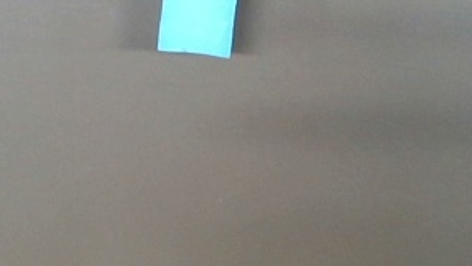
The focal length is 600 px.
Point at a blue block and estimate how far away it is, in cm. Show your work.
Location: (200, 10)
Edges: (162, 15), (234, 22)
Span in pixels = sqrt((234 - 162)^2 + (22 - 15)^2) = 72 px
Real span ≈ 6.0 cm
Distance = focal length * real span / span in pixels = 600 * 6.0 / 72 = 50.0 cm
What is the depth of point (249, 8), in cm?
55.2
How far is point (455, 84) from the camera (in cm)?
56.0
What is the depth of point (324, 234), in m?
0.59
